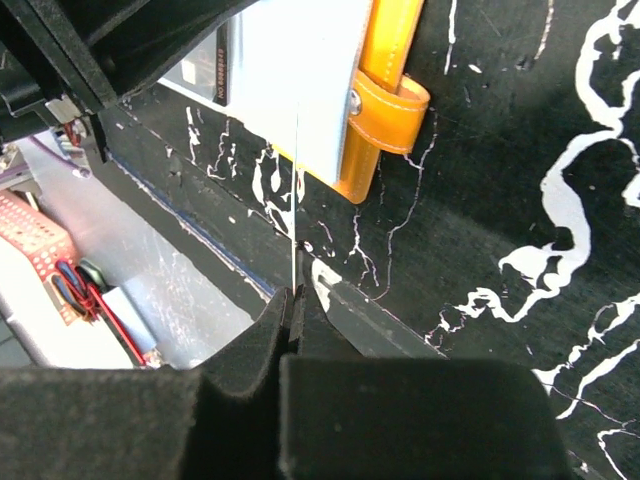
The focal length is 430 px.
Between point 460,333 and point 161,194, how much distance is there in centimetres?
28.0

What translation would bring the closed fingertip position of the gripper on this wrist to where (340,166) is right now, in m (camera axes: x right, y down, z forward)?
(0.017, -0.050, 0.035)

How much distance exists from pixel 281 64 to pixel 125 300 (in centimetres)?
61.0

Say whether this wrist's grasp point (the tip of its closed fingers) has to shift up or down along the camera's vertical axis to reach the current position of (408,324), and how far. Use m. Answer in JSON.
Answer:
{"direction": "down", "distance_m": 0.025}

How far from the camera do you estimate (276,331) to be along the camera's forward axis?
0.099 meters

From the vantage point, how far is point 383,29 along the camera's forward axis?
0.148 meters

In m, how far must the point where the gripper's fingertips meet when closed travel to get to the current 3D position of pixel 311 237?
0.103

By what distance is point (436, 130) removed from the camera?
161 millimetres

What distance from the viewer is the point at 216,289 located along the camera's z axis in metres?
0.392

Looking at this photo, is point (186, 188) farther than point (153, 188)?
No

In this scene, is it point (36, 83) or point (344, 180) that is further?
point (344, 180)

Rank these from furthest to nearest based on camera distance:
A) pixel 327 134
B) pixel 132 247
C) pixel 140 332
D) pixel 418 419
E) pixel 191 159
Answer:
pixel 140 332
pixel 132 247
pixel 191 159
pixel 327 134
pixel 418 419

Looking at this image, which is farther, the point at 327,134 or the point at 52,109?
the point at 327,134

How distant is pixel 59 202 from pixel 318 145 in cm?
65.1

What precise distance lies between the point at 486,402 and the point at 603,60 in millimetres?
121

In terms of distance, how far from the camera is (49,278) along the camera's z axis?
742mm

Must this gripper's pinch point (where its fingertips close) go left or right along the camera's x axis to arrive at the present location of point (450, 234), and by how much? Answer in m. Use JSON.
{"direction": "right", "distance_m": 0.063}

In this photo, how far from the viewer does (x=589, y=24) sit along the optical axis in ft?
0.374

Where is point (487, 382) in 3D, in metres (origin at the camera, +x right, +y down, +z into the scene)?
(0.013, 0.011, 0.033)

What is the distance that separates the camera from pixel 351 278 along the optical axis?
9.58 inches

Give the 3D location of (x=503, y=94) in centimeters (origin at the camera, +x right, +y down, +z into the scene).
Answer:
(5.8, -4.6, 13.8)

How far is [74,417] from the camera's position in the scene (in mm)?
31

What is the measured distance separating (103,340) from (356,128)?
826 mm

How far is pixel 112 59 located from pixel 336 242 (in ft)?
0.446

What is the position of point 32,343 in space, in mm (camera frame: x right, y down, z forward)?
(-1559, 561, 2313)

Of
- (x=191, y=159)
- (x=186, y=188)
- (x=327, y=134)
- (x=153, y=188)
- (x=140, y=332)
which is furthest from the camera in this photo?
(x=140, y=332)

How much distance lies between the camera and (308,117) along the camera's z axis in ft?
0.602
